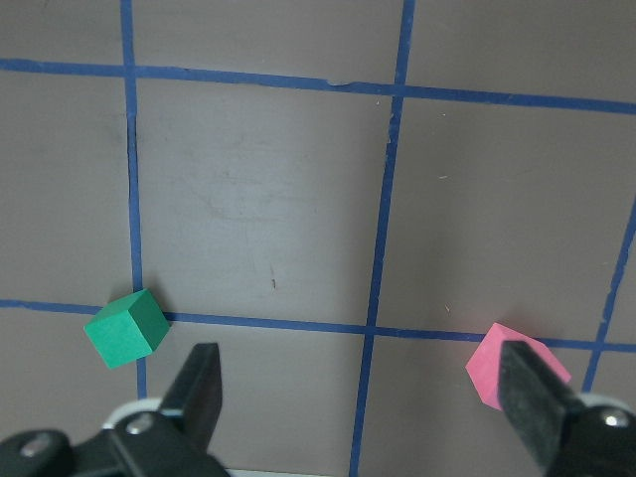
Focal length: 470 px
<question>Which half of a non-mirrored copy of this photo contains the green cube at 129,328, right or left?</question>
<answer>left</answer>
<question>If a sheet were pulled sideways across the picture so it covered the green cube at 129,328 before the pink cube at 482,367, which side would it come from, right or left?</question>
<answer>left</answer>
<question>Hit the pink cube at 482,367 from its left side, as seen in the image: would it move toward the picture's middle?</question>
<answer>no</answer>
